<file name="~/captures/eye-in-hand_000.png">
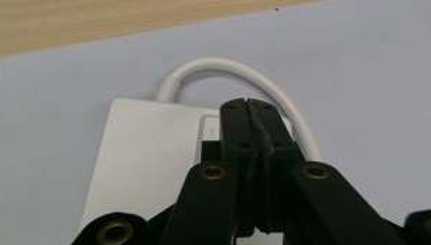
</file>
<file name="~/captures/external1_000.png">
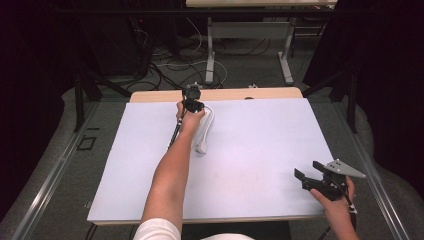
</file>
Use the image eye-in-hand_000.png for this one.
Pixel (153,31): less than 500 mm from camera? yes
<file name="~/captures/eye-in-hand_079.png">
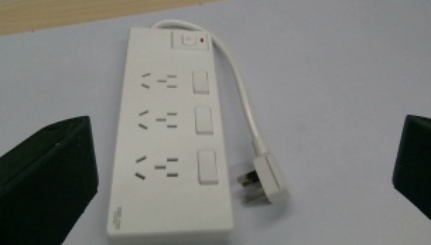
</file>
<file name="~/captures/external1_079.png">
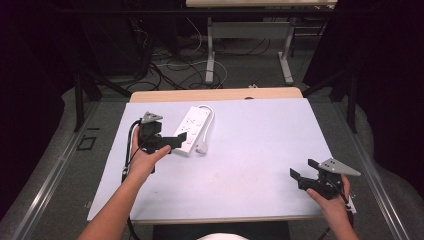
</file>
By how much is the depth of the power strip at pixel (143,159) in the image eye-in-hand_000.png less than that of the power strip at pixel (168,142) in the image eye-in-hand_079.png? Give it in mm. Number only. 110
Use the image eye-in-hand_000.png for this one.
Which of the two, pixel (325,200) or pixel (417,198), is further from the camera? pixel (417,198)
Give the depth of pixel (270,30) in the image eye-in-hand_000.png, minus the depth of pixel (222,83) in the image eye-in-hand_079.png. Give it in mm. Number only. -131
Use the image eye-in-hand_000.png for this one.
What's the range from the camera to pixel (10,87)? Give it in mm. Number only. 169
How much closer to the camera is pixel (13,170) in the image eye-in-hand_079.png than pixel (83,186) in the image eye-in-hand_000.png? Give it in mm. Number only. 87
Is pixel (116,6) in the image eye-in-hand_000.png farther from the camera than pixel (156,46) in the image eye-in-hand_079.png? no
